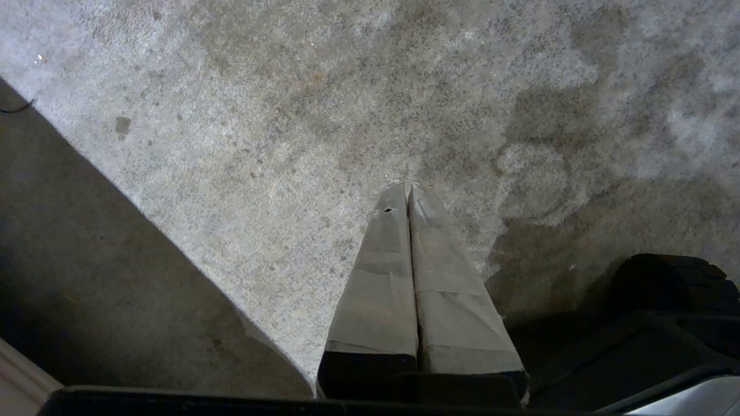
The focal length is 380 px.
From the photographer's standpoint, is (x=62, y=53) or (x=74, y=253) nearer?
(x=62, y=53)

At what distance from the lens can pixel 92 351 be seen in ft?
1.90

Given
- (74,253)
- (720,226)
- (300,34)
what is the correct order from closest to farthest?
1. (300,34)
2. (720,226)
3. (74,253)

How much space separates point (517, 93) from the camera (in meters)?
0.43

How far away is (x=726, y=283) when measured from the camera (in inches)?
15.57

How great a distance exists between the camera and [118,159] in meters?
0.48

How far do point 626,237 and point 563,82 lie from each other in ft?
0.72

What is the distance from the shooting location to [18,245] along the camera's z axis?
53.0 centimetres

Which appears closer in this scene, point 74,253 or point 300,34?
point 300,34

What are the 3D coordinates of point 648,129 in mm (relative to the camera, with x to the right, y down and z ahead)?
(332, -99, 440)

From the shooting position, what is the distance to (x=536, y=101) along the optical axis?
1.432 ft

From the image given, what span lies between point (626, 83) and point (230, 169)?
48.3 centimetres

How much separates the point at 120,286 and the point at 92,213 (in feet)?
0.37

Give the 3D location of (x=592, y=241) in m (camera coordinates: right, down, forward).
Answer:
(0.293, 0.039, 0.488)

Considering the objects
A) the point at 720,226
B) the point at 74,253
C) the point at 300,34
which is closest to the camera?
the point at 300,34

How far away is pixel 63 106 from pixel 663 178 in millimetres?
749

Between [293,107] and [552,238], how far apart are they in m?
0.37

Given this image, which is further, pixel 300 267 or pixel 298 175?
pixel 300 267

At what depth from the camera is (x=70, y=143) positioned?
48.0 centimetres

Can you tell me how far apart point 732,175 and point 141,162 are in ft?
2.41

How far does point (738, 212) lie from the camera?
0.47m

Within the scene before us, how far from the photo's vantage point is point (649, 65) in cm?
41.8

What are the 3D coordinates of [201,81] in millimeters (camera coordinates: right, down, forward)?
(-199, -156, 446)
